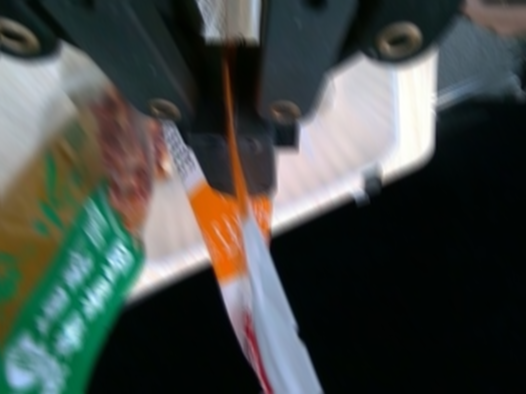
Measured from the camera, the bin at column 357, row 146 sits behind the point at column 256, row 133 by 23cm.
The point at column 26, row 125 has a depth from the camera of 29cm.
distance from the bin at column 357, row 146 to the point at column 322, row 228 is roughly 74cm
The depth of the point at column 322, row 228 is 103cm.
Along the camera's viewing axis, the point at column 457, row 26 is 104cm out.
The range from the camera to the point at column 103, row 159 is 21cm.
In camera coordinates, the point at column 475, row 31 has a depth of 107cm.
